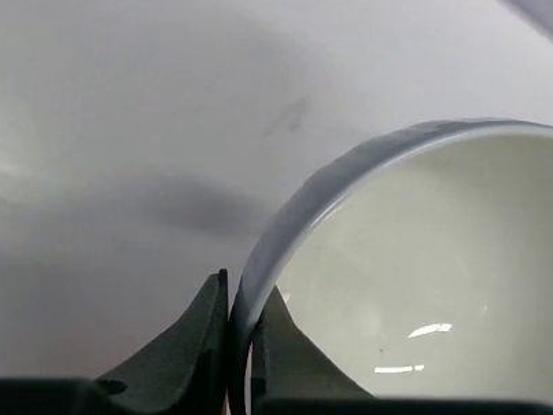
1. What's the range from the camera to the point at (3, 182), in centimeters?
Approximately 26.6 cm.
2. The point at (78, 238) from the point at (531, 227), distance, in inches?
Approximately 8.7 in.
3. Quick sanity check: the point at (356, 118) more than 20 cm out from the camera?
Yep.
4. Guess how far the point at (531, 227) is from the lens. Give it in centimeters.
Approximately 16.5 cm.
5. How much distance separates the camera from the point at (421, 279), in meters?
Approximately 0.176 m.
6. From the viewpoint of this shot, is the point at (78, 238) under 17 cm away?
Nope.
